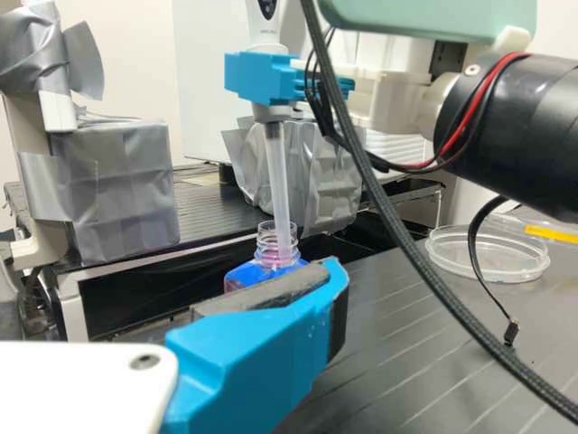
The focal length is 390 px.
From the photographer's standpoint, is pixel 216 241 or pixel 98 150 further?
pixel 216 241

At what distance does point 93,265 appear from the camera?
0.344m

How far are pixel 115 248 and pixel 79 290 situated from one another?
0.153ft

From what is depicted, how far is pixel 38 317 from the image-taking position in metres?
0.346

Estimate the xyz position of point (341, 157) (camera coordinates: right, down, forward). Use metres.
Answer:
(0.060, -0.067, 0.447)

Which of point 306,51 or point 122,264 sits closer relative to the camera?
point 122,264

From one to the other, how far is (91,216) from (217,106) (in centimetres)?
35.3

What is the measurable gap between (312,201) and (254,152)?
132 millimetres

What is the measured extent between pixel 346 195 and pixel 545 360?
28.2 cm

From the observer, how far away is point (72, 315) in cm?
34.4

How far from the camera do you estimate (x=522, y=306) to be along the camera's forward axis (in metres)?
0.274

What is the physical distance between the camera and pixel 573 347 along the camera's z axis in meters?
0.227

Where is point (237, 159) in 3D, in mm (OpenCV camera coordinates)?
(-71, -80, 545)

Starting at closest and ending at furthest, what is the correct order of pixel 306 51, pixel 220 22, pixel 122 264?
1. pixel 122 264
2. pixel 306 51
3. pixel 220 22

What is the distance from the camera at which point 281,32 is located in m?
0.520

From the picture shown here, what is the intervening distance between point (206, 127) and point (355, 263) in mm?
414

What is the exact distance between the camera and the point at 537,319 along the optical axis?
0.258 m

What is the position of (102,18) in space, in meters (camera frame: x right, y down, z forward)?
(-0.413, -0.440, 0.882)

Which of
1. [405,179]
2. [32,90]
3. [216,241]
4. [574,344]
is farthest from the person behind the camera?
[405,179]

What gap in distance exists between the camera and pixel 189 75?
0.659 metres

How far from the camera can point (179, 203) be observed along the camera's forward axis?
0.557 meters

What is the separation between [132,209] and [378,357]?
241mm

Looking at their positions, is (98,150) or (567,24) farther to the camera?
(567,24)
